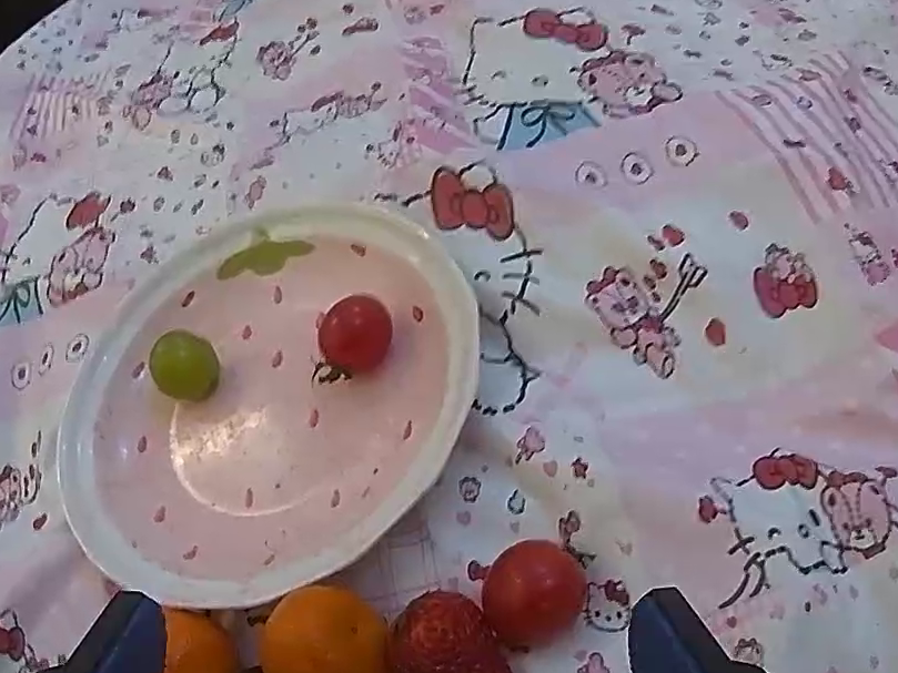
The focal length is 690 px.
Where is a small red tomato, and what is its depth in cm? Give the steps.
Pixel: (532, 597)
Opposite edges: (487, 621), (577, 560)
Size in pixels = √((577 − 487)² + (621 − 560)²) = 109 px
Physical size ≈ 3.3 cm
Depth = focal length × physical size ÷ size in pixels = 690 × 3.3 ÷ 109 = 20.9 cm
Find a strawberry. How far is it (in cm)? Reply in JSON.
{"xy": [445, 656], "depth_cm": 19.2}
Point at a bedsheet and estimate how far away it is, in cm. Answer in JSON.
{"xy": [889, 271], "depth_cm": 20.7}
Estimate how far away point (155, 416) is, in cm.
31.5
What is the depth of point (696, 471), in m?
0.211
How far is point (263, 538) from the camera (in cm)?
26.3
